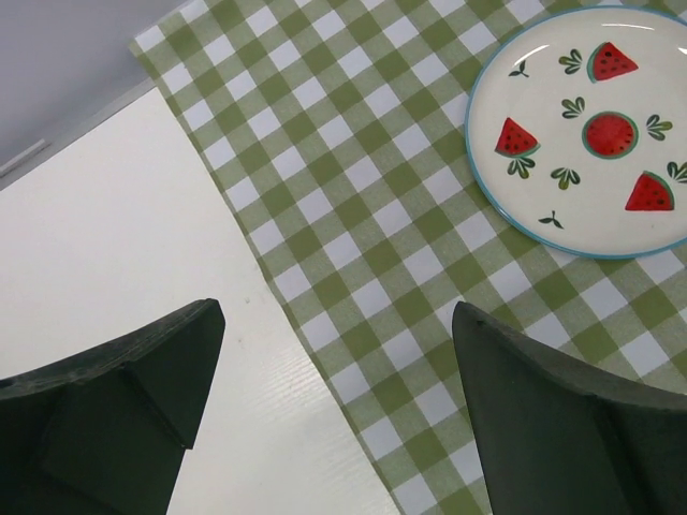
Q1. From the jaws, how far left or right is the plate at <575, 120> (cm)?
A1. 18.4 cm to the right

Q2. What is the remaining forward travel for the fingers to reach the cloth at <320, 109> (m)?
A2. 0.264 m

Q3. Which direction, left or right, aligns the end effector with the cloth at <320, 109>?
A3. Left

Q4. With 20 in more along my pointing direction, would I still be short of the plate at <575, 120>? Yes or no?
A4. No

